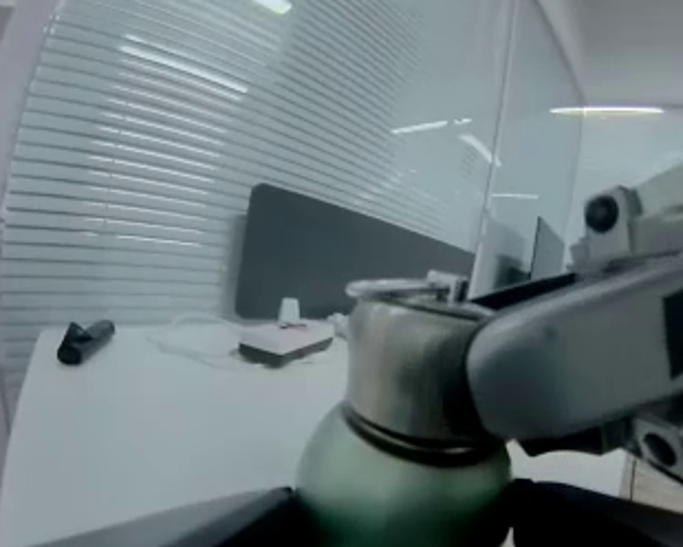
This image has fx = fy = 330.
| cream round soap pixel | Not in the image. |
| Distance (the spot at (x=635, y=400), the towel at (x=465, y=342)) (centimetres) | No towel in view. |
| measured distance the spot at (x=435, y=510) to the spot at (x=679, y=466) (centimetres) | 10.4 |
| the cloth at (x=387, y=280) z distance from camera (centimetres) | Cloth not visible. |
| the spot at (x=593, y=184) camera distance (centimetres) | 182.2 |
| camera-to-bottle at (x=391, y=541) distance (centimetres) | 6.7 |
